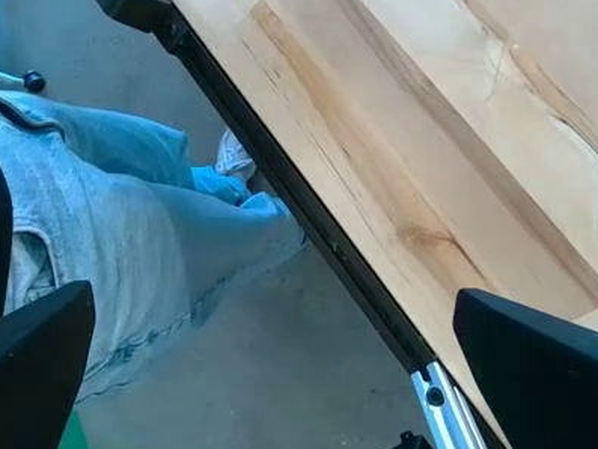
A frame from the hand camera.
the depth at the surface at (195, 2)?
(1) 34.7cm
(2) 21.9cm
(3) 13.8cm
(1)
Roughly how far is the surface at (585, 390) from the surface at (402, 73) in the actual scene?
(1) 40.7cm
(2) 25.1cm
(2)
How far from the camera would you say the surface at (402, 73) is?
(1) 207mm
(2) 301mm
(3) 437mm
(2)
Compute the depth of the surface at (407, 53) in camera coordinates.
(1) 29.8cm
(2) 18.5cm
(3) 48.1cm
(1)
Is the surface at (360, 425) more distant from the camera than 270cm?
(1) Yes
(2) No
(2)
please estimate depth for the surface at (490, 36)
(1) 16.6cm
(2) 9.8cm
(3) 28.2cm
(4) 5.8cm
(3)
